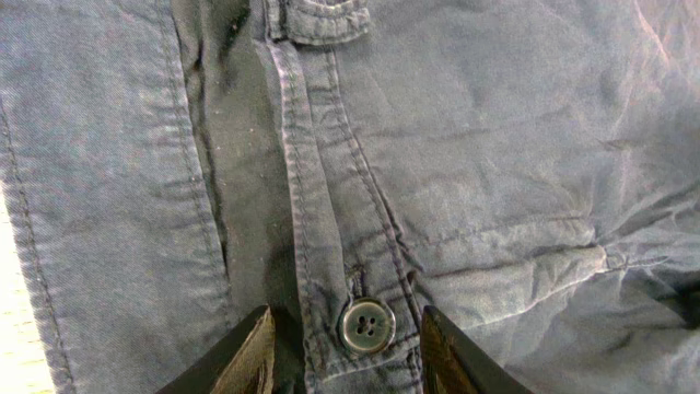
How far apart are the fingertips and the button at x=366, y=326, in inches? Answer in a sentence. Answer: The gap between the jaw tips and the button at x=366, y=326 is about 0.7 inches.
